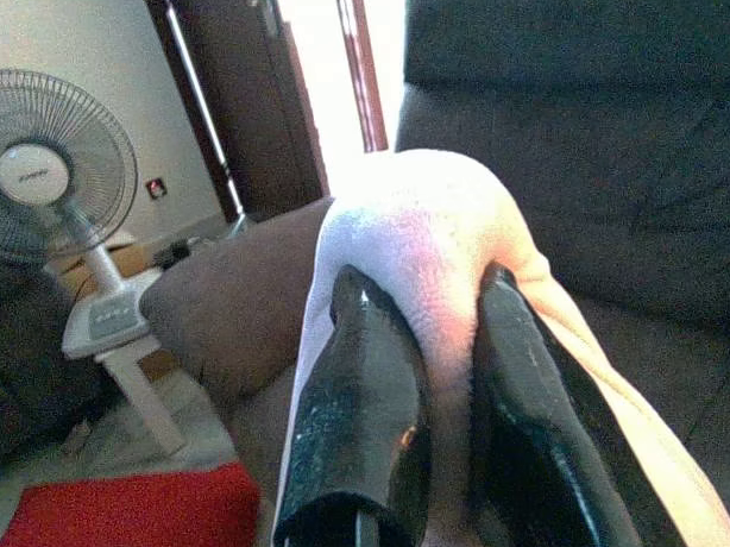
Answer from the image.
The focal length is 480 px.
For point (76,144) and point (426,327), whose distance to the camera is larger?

point (76,144)

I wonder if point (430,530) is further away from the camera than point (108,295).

Nope.

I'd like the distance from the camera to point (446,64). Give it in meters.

0.822

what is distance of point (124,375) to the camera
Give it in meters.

1.023

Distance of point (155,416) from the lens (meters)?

1.097

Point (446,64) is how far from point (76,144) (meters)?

0.674

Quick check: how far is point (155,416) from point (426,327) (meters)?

1.182

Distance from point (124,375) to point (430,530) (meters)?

1.098

